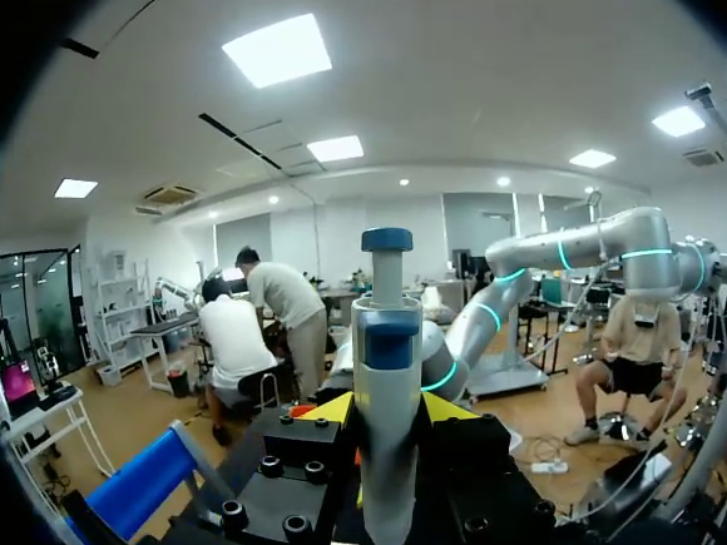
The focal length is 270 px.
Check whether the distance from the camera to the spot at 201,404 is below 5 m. Yes
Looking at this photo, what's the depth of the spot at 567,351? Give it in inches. 97.5 in
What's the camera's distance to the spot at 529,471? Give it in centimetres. 96.8 cm
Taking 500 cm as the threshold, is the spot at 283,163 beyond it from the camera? No
